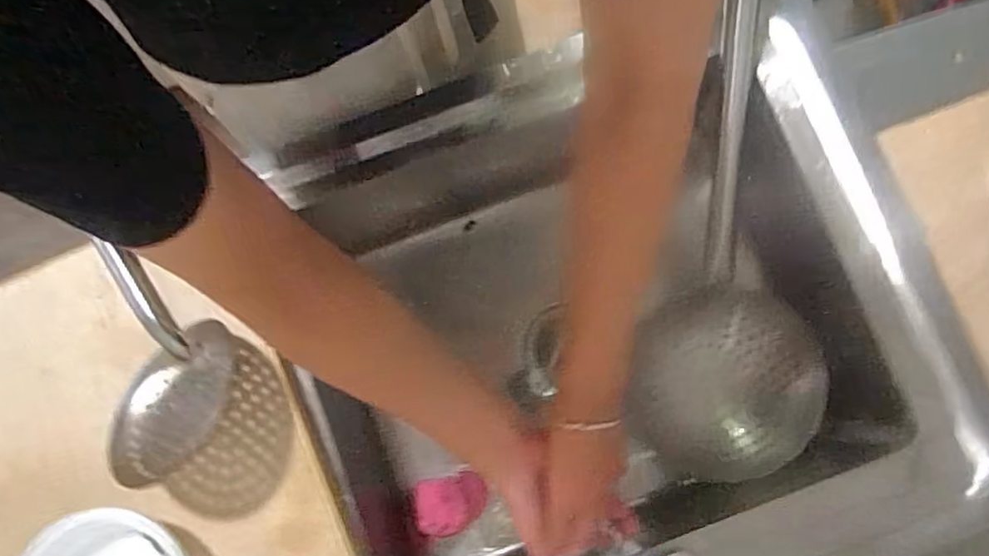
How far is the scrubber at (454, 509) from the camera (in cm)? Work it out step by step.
Edges: (414, 514), (488, 494)
Physical span ≈ 8.8 cm
Span in pixels = sqrt((488 - 414)^2 + (514 - 494)^2) = 77 px
Focal length ≈ 580 px
Depth = focal length * physical span / span in pixels = 580 * 8.8 / 77 = 66.3 cm
